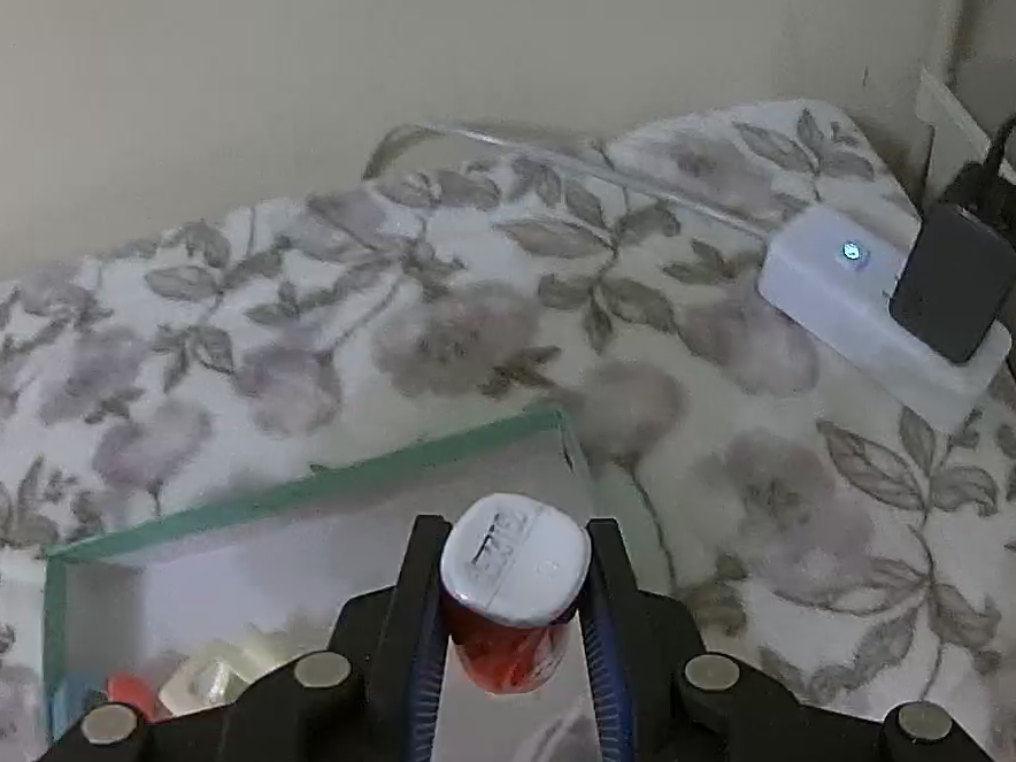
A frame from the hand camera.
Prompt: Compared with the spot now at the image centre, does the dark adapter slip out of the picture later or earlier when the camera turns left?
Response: earlier

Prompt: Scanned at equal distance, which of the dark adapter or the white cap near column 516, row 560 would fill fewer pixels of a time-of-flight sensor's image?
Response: the white cap

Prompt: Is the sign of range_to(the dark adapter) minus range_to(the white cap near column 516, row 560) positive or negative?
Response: positive

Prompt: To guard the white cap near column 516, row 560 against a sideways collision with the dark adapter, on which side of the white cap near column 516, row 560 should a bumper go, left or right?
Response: right

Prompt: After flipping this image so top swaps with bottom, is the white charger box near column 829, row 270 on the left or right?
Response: right

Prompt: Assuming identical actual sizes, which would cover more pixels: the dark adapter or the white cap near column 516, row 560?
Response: the white cap

